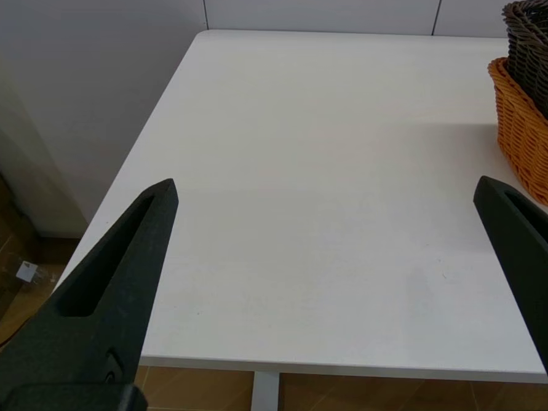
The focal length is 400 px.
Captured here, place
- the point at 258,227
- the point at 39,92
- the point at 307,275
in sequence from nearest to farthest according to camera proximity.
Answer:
1. the point at 307,275
2. the point at 258,227
3. the point at 39,92

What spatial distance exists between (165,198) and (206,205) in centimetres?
28.9

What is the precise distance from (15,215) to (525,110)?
121.3cm

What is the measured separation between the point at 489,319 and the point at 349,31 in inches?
21.78

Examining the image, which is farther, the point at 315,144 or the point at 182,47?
the point at 182,47

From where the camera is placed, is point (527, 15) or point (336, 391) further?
point (336, 391)

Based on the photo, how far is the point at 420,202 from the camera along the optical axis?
0.390 meters

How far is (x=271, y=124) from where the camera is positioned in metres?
0.492

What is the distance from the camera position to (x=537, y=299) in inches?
3.34

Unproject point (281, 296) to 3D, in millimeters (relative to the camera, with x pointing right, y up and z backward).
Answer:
(7, -74, -320)

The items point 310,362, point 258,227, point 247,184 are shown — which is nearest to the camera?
point 310,362

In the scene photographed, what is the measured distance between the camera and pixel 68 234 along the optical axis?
1208mm

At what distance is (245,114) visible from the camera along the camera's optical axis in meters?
0.509

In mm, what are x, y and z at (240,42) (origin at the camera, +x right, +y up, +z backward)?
(-55, 270, -663)

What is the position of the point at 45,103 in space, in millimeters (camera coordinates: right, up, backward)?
(-479, 214, -867)

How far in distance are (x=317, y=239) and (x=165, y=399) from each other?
72.9cm

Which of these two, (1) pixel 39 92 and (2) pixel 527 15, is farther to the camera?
(1) pixel 39 92

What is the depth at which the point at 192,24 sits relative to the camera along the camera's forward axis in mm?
703

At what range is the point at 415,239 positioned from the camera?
0.358 meters

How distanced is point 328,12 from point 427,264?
503 millimetres

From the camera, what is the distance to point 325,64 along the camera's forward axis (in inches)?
23.74

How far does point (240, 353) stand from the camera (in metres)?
0.288

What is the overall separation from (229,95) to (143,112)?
37.9 cm
